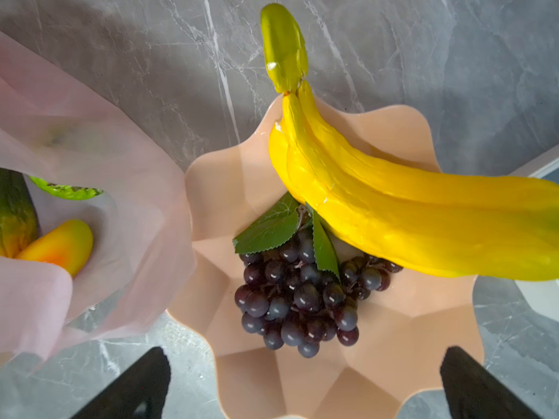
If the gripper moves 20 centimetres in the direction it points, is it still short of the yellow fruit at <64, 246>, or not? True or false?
false
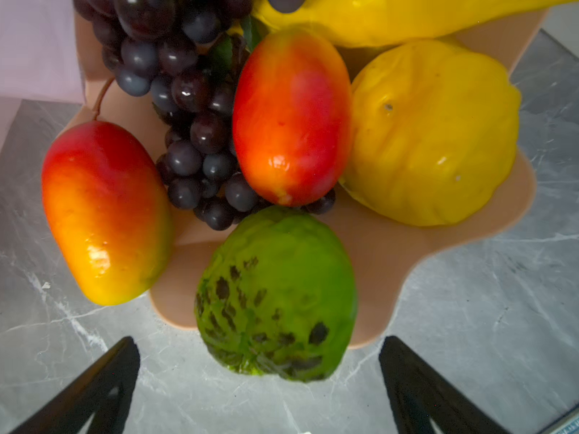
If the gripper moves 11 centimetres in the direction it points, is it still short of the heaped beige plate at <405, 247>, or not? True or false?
false
